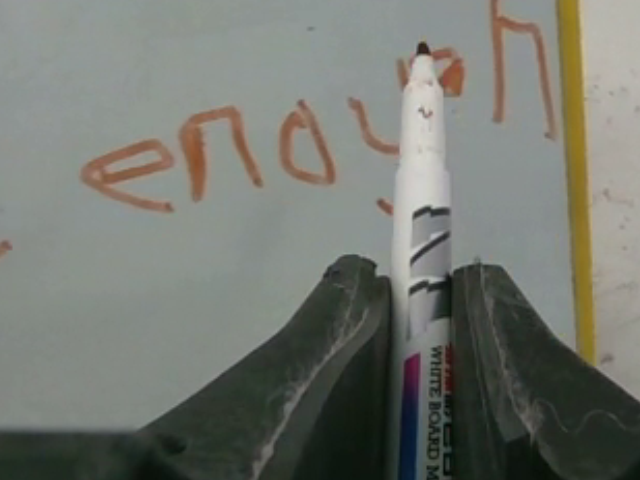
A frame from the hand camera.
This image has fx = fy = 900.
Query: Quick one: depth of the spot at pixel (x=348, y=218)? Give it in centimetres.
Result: 23.6 cm.
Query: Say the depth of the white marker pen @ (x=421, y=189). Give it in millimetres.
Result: 153 mm.
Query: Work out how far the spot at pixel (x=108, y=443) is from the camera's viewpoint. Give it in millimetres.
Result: 34 mm.
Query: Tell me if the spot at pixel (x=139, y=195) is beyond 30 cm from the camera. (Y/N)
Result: N.
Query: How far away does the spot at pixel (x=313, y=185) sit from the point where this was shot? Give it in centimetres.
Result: 22.9 cm.
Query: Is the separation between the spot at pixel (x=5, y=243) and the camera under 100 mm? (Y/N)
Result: N.
